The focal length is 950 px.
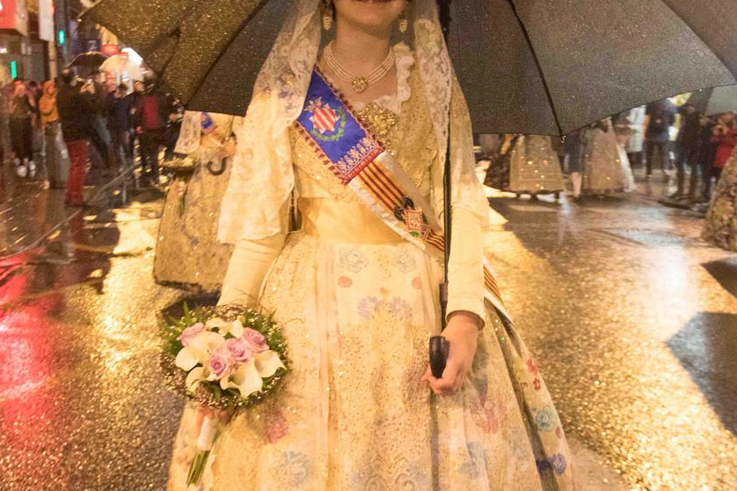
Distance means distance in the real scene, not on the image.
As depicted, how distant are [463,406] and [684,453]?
2.55 meters

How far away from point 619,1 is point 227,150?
4335 mm

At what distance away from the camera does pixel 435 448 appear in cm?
219

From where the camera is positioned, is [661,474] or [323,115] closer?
[323,115]

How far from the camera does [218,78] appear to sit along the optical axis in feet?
8.99

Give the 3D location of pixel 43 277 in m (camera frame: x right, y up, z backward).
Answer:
(-2.95, -0.30, -8.65)

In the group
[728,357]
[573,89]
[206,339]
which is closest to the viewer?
[206,339]

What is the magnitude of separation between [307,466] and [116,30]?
1.26 m

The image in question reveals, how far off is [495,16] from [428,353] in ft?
3.49

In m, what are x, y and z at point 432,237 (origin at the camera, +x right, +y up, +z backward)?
(0.15, 0.02, -2.29)

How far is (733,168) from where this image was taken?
9624 mm

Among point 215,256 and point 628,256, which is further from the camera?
point 628,256

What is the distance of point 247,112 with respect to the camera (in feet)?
7.99

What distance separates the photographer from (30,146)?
18506mm

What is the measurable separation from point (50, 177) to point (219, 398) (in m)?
15.4

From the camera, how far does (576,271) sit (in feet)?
29.5

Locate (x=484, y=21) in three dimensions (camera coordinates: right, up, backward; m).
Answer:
(0.33, 0.63, -2.75)

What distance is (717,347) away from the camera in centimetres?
627

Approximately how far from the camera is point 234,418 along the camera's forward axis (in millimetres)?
2244

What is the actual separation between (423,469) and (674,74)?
1.34 m

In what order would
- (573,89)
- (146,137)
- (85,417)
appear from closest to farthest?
(573,89) → (85,417) → (146,137)

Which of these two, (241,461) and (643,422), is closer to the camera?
(241,461)

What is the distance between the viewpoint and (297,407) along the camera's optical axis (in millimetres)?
2183
